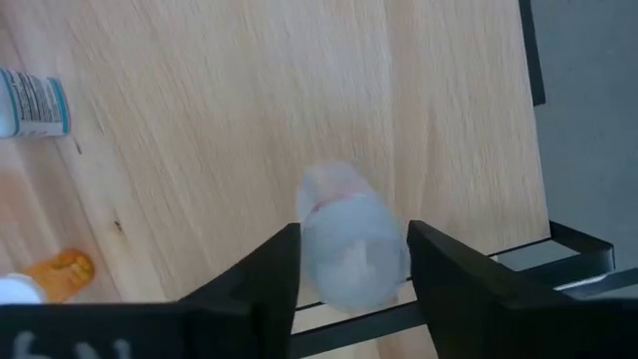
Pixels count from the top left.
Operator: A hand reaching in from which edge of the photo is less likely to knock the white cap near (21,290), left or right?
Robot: right
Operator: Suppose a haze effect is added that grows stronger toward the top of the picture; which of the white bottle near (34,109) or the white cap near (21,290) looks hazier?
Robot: the white bottle
